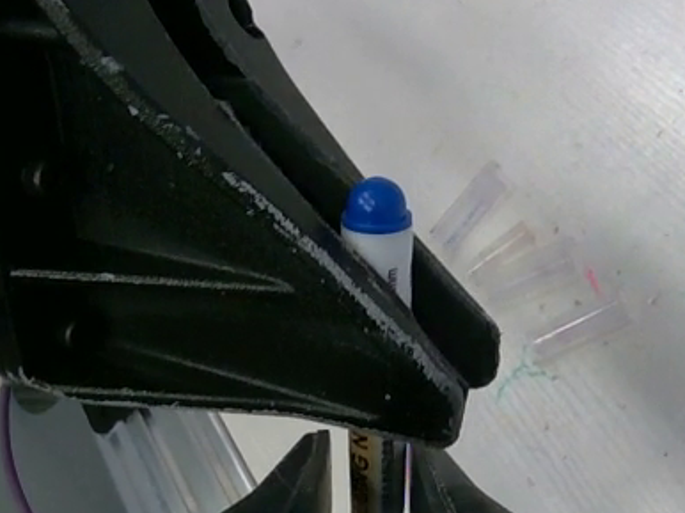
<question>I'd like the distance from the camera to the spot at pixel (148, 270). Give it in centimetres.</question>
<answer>11.9</answer>
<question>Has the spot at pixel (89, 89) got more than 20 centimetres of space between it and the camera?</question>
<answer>no</answer>
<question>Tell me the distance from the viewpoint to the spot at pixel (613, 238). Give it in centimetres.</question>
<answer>27.7</answer>
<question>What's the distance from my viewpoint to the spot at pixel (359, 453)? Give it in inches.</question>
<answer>5.1</answer>
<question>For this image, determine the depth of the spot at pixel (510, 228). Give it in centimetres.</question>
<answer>30.4</answer>
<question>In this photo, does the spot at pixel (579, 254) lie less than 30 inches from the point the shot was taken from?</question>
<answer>yes</answer>
